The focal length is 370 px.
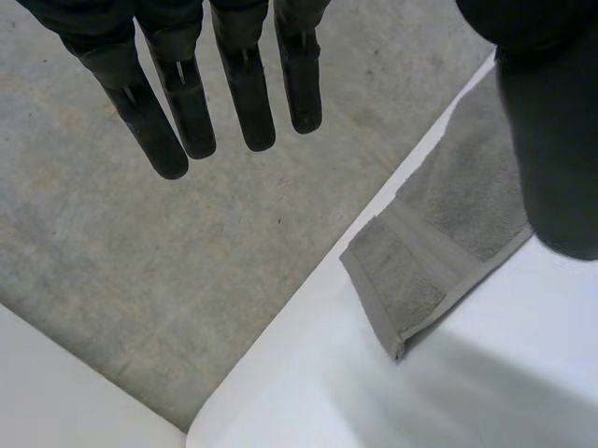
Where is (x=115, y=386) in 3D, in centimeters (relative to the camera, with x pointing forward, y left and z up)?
(54.6, 27.7, -24.1)

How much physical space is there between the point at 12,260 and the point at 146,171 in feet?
0.756

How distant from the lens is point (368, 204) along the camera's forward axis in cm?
65.0

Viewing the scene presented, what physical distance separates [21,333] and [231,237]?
316 mm

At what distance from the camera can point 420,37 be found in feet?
2.215

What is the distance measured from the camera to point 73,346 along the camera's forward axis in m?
0.552

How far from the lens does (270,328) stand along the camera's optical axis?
0.602 meters

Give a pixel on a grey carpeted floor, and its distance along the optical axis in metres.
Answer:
[139, 262], 0.572 metres

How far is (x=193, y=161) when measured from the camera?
58.7 cm

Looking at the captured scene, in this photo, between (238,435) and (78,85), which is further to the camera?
(78,85)

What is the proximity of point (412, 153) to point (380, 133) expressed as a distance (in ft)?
0.224

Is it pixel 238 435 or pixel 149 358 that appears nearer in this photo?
pixel 238 435

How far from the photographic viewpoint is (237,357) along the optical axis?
607 mm

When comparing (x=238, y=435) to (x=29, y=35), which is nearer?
(x=238, y=435)

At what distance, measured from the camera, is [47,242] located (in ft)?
1.778

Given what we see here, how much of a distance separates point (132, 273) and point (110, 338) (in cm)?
10.5

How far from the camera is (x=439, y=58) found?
685 mm

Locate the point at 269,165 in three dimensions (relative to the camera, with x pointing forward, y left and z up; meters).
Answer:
(0.615, 0.051, 0.103)
